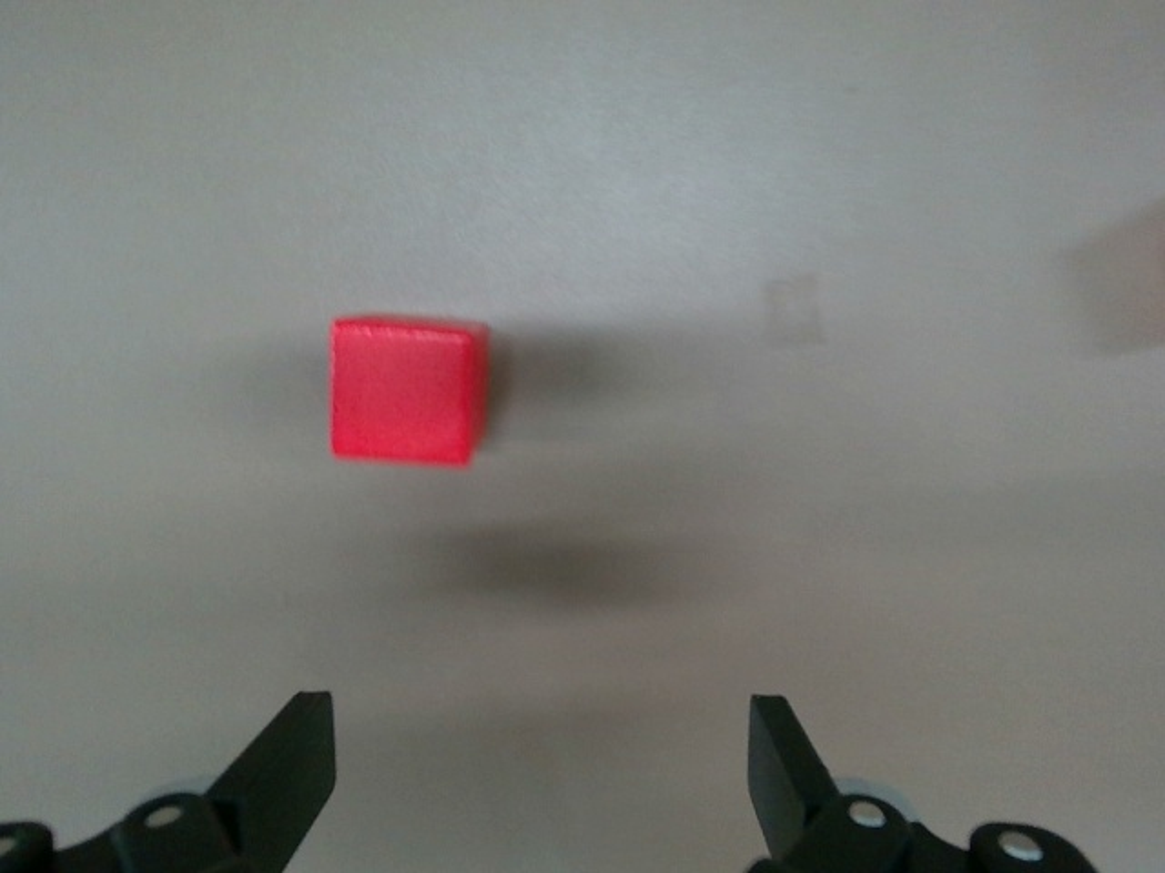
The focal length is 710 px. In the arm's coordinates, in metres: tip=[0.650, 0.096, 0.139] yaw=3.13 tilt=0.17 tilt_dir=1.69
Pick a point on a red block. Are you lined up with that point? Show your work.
Red block: pixel (410, 377)
Going straight down, the gripper lands at: (556, 500)
Gap right in the image ~ -0.051 m
Gap up in the image ~ 0.062 m
Image right, in the arm's axes = (cos(yaw), sin(yaw)) = (cos(3.13), sin(3.13)) = (-1.000, 0.012)
Image up, in the arm's axes = (-sin(yaw), cos(yaw)) = (-0.012, -1.000)
Move = gap right * image right + gap up * image up = -0.051 * (-1.000, 0.012) + 0.062 * (-0.012, -1.000) = (0.050, -0.063) m
Target = tip + move = (0.650, 0.096) + (0.050, -0.063) = (0.700, 0.033) m
Length of the move = sqrt(0.050**2 + (-0.063)**2) = 0.080 m
Lined up (within 0.02 m)? 0.080 >= 0.02, so no
